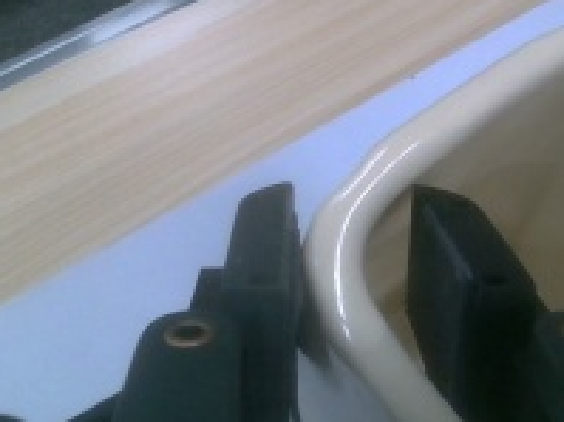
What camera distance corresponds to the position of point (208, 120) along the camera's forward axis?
0.889ft

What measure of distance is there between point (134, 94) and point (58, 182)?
0.173ft

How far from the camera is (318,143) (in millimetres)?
241

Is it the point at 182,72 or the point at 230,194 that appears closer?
the point at 230,194

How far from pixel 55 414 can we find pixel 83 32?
1085mm

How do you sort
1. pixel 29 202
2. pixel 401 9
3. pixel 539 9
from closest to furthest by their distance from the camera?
pixel 29 202, pixel 539 9, pixel 401 9

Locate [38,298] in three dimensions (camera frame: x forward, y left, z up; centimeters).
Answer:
(20.9, 8.2, -3.0)

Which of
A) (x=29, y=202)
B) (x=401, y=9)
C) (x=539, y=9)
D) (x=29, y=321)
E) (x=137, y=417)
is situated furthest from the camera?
(x=401, y=9)

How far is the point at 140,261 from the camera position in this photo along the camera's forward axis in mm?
216

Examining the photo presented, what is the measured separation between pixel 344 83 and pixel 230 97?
0.053 metres

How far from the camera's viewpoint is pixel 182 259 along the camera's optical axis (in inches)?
8.56

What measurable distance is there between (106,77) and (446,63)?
0.152 metres

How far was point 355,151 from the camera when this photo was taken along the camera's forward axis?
9.40 inches

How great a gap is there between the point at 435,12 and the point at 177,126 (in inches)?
5.59

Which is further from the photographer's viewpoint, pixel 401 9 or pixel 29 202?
pixel 401 9

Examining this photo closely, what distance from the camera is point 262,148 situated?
26.5 centimetres

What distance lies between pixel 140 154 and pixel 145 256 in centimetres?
6.1

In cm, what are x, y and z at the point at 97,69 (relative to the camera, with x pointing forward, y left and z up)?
(28.2, 8.4, 6.5)

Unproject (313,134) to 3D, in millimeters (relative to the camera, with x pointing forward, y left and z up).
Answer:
(243, -12, 30)

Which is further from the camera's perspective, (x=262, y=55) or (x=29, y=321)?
(x=262, y=55)

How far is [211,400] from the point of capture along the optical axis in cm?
6.1

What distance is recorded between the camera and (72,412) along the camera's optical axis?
193 millimetres

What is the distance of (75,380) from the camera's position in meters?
0.198
